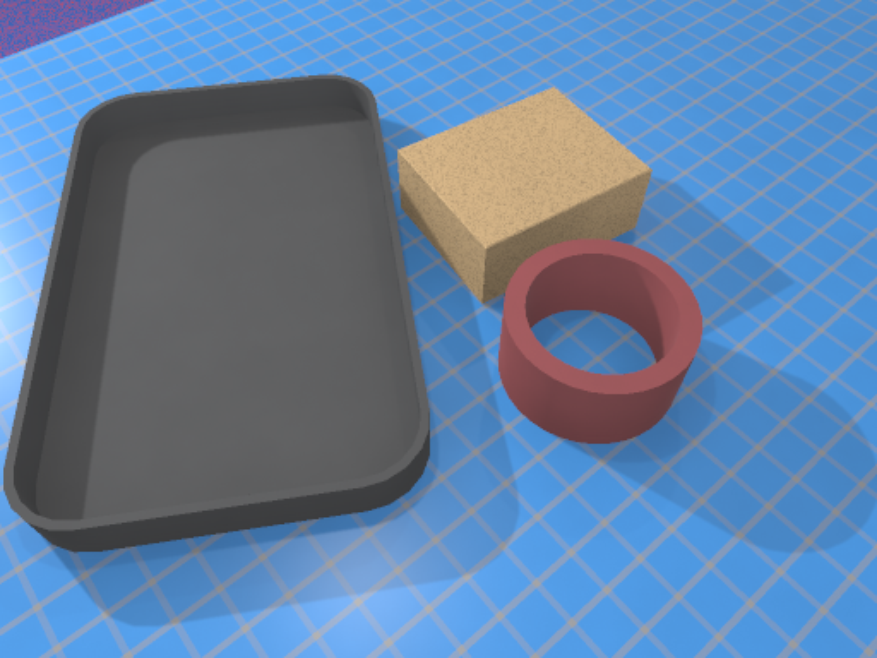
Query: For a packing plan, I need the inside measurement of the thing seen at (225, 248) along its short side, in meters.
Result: 0.189 m.
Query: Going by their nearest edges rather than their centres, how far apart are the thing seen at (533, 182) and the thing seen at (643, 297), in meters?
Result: 0.016 m.
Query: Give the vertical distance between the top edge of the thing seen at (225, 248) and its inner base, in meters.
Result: 0.023 m.
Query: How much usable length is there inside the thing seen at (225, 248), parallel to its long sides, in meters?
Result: 0.306 m.
